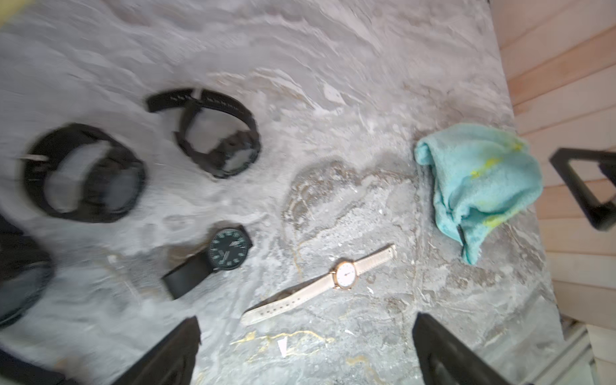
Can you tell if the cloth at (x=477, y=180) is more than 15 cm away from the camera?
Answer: yes
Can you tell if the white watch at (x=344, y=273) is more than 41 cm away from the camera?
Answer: no
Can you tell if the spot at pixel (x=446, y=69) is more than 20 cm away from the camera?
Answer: yes
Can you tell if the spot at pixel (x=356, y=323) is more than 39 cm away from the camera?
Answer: no
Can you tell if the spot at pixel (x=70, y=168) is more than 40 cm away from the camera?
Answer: no
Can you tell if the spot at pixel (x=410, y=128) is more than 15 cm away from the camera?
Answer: yes
